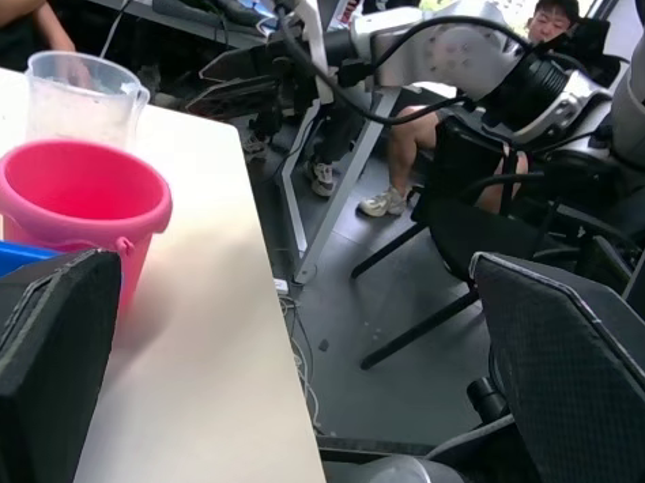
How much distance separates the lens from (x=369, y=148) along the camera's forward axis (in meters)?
1.24

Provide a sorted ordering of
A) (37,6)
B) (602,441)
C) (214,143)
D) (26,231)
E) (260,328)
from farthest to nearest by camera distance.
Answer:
(37,6)
(214,143)
(260,328)
(26,231)
(602,441)

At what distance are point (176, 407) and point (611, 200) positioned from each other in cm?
35.6

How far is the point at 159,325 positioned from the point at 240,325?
0.06 meters

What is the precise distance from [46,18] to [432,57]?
0.89 metres

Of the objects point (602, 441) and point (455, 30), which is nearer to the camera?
point (602, 441)

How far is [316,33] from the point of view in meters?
0.40

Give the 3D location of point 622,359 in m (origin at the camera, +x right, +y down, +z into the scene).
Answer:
(0.036, 0.014, 0.067)

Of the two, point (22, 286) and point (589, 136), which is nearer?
point (22, 286)

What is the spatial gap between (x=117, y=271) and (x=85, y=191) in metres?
0.29

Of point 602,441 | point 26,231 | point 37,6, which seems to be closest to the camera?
point 602,441

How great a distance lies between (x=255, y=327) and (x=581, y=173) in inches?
10.81

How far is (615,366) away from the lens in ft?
0.22

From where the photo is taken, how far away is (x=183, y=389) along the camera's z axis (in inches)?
12.81

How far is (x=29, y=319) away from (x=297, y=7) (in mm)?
365

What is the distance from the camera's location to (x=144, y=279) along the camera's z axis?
39.5 cm

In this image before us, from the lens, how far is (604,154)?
1.335ft

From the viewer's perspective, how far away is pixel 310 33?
39.5cm

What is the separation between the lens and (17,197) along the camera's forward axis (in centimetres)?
27.5

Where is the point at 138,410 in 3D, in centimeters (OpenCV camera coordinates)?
(-10.7, 9.7, 29.9)

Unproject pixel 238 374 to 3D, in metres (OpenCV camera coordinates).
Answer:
(-0.057, 0.090, 0.356)

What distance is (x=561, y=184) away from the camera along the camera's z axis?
1.426ft
